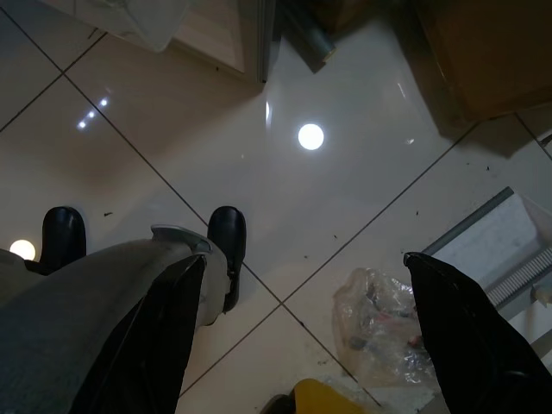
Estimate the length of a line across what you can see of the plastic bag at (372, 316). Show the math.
Physical size ≈ 19.8 cm
Edge pixels: (360, 269), (392, 385)
Apparent size = √((392 − 360)² + (385 − 269)²) = 120 px
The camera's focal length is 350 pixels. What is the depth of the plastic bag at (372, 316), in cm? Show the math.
Distance from the camera = focal length × physical size / apparent size = 350 × 19.8 / 120 = 57.8 cm
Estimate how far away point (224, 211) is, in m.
0.612
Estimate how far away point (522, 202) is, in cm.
62.0
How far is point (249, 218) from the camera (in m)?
0.627
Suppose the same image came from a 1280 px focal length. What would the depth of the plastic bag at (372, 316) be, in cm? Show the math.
Distance from the camera = focal length × physical size / apparent size = 1280 × 19.8 / 120 = 211.2 cm
